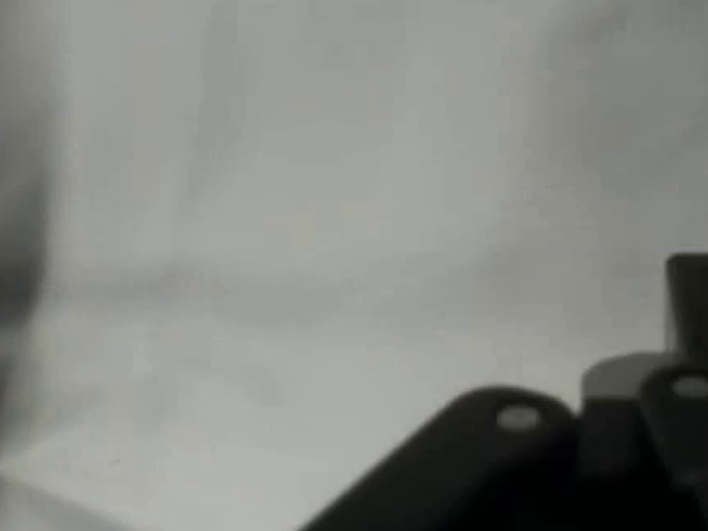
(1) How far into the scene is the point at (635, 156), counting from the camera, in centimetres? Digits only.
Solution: 24.1
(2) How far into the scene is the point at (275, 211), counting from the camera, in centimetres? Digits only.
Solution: 25.8
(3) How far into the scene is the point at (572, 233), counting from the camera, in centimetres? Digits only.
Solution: 25.3
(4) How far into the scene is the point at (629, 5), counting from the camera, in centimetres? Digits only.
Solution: 22.3
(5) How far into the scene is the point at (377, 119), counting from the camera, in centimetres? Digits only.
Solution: 24.4
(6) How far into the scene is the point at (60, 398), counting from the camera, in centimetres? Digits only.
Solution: 29.1
